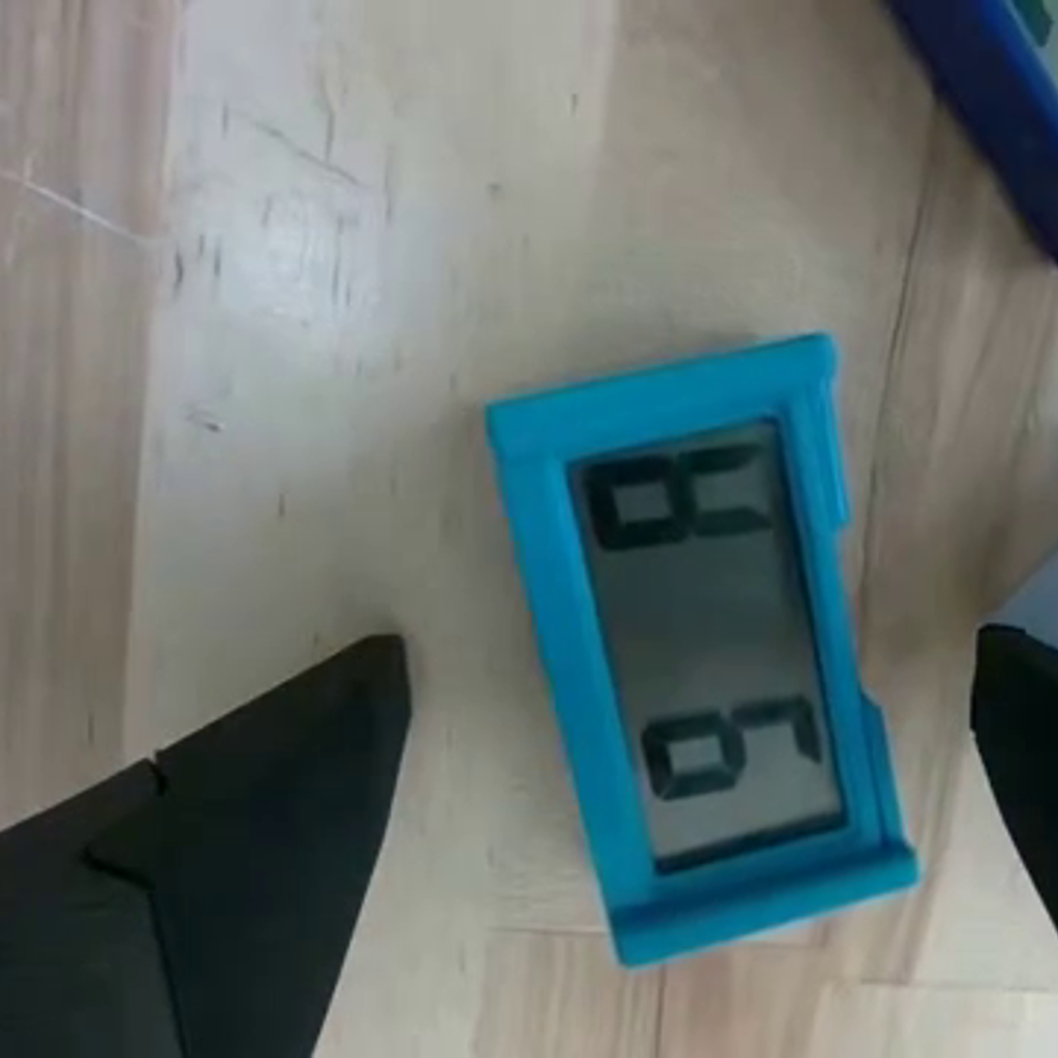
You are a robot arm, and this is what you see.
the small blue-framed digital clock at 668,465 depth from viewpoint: 4 inches
